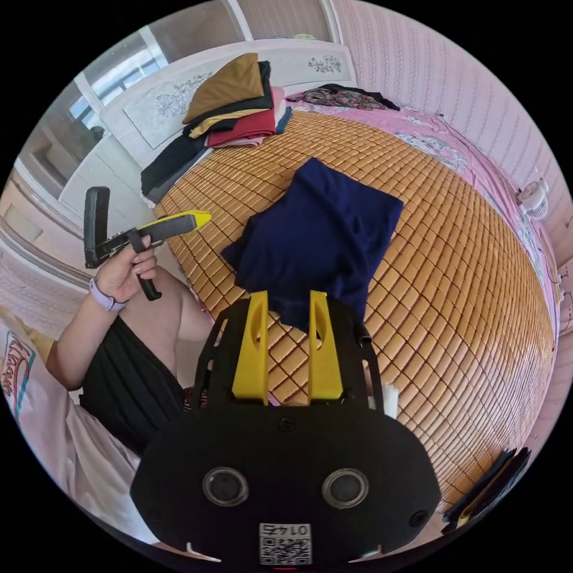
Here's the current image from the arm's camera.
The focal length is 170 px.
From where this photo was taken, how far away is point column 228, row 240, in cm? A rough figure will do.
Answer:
~28 centimetres
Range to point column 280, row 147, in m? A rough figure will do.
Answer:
~0.39 metres
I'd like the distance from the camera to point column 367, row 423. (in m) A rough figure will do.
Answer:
~0.04 metres
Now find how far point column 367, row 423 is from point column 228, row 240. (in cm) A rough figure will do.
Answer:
~30 centimetres
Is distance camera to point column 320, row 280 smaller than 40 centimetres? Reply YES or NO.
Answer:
YES
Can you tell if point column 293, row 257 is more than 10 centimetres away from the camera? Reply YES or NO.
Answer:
YES
